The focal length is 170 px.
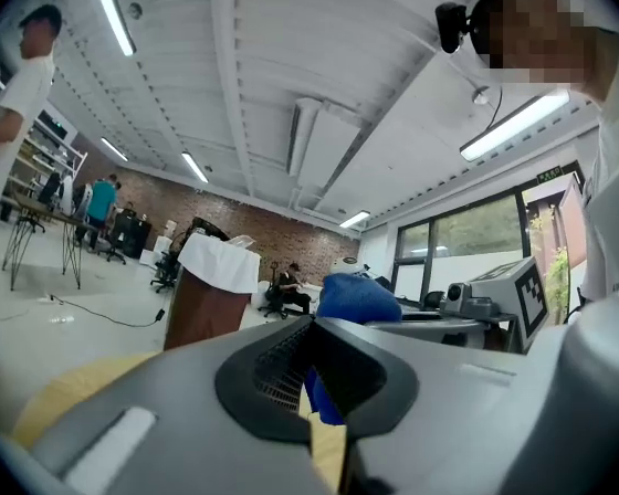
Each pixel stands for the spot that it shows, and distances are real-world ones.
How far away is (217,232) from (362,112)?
213.4 cm

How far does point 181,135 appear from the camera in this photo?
2.56 meters

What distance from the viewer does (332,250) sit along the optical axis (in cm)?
474.2

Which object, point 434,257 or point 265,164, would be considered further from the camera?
point 265,164

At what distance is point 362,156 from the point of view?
2.30 meters

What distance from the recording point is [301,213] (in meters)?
4.67

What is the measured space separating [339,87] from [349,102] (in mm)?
212

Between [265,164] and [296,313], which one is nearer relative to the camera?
[265,164]

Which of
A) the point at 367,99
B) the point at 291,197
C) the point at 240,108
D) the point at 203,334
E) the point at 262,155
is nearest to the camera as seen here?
the point at 203,334

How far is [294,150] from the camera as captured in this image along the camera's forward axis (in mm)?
2108

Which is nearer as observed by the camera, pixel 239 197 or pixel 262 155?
pixel 262 155

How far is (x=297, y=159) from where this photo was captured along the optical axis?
7.626 ft

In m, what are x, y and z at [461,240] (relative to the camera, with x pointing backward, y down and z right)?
(-2.171, -0.082, 2.489)

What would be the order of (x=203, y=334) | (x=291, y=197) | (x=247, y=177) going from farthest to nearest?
(x=291, y=197)
(x=247, y=177)
(x=203, y=334)

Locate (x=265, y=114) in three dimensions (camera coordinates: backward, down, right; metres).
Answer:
(-1.919, -1.889, -0.627)

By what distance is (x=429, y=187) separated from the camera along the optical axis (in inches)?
97.20

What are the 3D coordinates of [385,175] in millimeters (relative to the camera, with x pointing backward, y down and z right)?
(-2555, -1231, 1302)

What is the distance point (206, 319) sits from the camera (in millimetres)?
790

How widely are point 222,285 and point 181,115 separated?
3353 mm

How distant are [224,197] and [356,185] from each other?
3638mm

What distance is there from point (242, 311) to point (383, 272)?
3347mm

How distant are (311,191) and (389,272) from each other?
253.9cm

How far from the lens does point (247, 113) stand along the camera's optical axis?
193.3 cm
